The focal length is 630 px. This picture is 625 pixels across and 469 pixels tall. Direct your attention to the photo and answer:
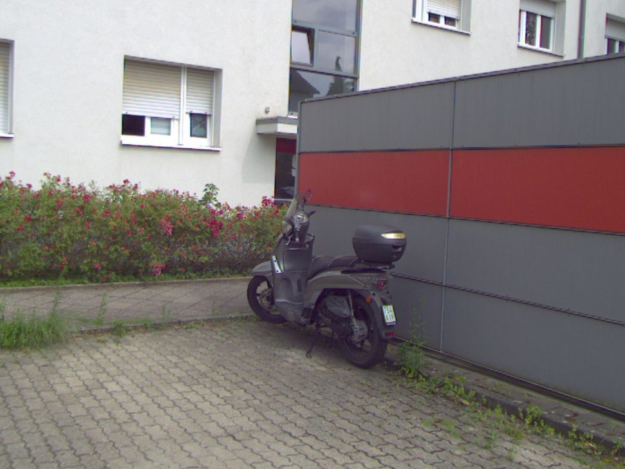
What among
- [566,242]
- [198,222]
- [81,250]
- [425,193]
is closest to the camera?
[566,242]

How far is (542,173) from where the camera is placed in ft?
15.2

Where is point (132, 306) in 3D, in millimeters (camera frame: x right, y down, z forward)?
(-1972, 759, 6849)

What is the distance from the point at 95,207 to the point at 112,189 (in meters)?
0.51

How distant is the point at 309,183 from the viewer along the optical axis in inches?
271

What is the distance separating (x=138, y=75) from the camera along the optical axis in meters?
10.1

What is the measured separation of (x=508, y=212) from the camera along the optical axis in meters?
4.86

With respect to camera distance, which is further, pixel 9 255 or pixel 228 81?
pixel 228 81

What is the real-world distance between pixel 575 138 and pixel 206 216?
5.43 meters

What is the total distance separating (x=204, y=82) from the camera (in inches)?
425

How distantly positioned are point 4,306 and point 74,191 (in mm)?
2063

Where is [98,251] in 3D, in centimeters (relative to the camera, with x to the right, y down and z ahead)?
(-282, 21, 816)

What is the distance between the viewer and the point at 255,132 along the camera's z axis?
11204 mm

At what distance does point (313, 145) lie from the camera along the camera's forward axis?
6827mm

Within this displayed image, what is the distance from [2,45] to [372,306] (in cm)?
701

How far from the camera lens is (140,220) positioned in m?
8.44

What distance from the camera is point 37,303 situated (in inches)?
261

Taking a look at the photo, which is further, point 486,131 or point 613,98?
point 486,131

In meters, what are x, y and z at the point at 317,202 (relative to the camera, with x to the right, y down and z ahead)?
(0.03, -0.34, 6.80)

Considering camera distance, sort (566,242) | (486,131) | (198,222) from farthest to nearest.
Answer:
1. (198,222)
2. (486,131)
3. (566,242)

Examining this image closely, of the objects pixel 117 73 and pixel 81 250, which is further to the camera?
pixel 117 73

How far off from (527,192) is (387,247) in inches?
42.8

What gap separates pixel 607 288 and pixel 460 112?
1709 millimetres
